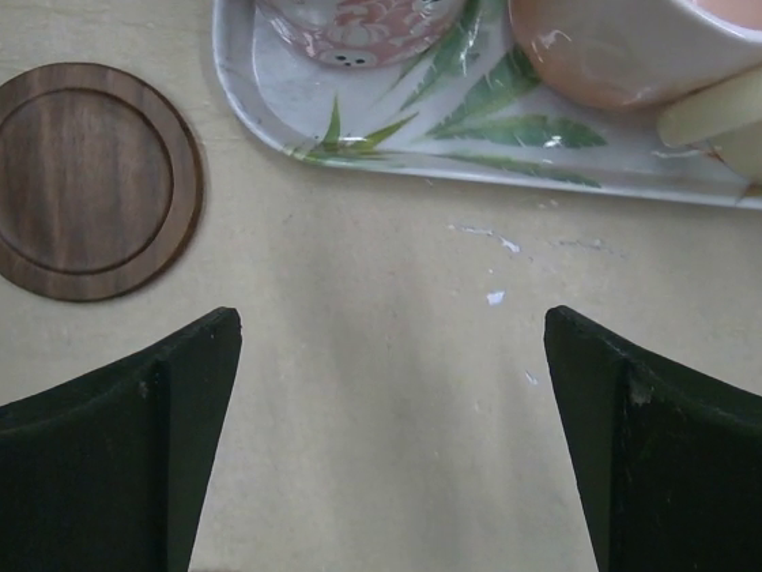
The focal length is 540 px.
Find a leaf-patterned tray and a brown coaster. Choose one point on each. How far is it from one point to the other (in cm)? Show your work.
Leaf-patterned tray: pixel (466, 113), depth ≈ 21.5 cm
Brown coaster: pixel (79, 172), depth ≈ 20.0 cm
Gap across the image ≈ 15.0 cm
Depth gap = 21.5 − 20.0 = 1.5 cm
Straight-line distance = √(gap across the image² + depth gap²) = √(15.0² + 1.5²) = 15.1 cm
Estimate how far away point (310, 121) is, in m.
0.211
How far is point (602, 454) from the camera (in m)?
0.109
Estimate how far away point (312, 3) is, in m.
0.152
